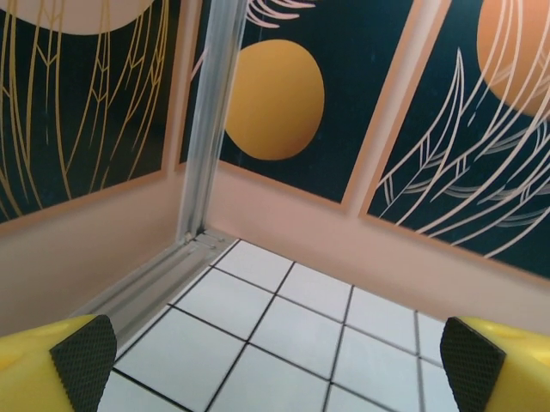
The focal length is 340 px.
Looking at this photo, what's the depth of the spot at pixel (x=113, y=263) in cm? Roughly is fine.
about 45 cm

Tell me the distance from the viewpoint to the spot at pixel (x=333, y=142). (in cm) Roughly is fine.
about 50 cm

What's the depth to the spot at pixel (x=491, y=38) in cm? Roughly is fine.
about 39 cm

